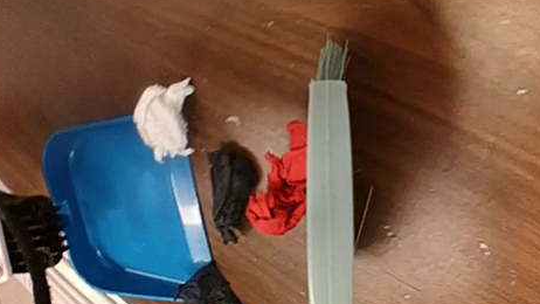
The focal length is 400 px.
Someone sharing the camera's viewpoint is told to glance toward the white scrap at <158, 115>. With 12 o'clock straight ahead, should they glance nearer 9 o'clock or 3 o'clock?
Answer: 9 o'clock
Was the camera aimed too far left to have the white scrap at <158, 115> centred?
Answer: no
